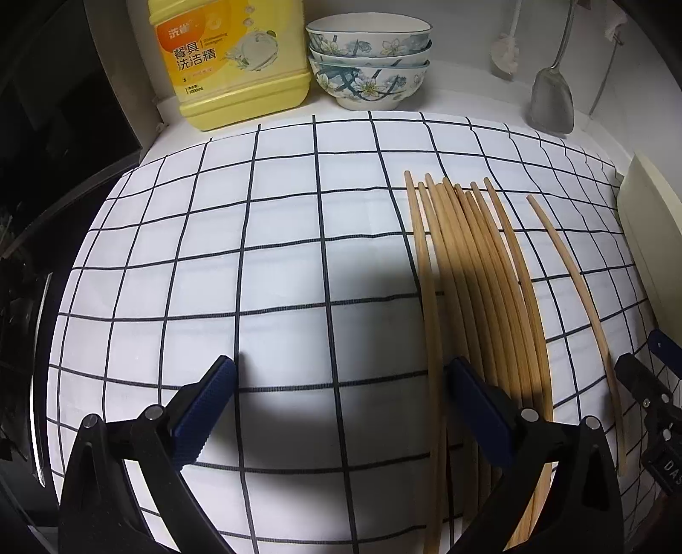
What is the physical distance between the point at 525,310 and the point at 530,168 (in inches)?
6.13

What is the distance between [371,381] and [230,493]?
8.8 cm

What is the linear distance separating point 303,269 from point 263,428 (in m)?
0.082

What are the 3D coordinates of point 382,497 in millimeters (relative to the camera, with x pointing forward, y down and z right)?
(85, 93, 18)

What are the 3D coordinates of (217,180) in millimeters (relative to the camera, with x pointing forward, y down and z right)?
(167, -77, -91)

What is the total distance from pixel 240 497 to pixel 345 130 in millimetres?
247

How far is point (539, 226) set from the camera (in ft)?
0.497

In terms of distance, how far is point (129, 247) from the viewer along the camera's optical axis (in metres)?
0.145

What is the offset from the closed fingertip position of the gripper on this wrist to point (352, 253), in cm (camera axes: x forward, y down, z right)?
(1.0, -5.2, 0.7)

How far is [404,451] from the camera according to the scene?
9.5 centimetres

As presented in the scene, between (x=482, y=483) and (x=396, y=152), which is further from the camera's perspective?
(x=396, y=152)

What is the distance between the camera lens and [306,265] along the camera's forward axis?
0.138 m

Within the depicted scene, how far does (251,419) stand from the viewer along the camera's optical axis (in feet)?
0.338

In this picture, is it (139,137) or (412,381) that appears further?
(139,137)

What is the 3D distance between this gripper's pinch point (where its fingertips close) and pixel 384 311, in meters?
0.031

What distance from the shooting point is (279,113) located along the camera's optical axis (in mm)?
225

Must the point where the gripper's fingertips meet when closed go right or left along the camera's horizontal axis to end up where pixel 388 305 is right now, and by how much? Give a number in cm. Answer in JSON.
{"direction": "right", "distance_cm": 2.4}

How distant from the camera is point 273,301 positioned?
0.424 feet

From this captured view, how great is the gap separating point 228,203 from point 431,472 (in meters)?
0.193

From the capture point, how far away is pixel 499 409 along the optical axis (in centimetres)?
6.8

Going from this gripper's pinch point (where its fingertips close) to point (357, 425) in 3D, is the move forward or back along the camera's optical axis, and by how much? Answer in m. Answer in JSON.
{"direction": "back", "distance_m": 0.029}

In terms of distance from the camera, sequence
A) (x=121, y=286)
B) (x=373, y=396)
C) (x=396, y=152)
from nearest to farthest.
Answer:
(x=373, y=396) < (x=121, y=286) < (x=396, y=152)

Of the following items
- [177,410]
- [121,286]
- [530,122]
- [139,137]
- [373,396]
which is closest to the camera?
[177,410]

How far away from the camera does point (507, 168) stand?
0.581ft

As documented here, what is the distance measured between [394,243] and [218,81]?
21.9 cm

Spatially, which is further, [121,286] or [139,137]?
[139,137]

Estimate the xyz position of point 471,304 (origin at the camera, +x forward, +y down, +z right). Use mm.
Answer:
(125, 10, 68)
